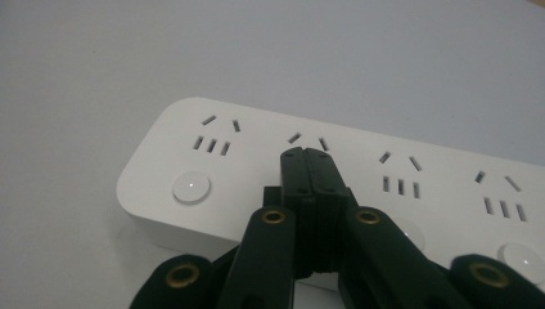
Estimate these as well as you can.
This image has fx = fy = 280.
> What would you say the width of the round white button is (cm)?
roughly 1.5 centimetres
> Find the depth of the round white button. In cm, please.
I'd estimate 11.2 centimetres.
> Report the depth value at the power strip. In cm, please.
About 12.2 centimetres.
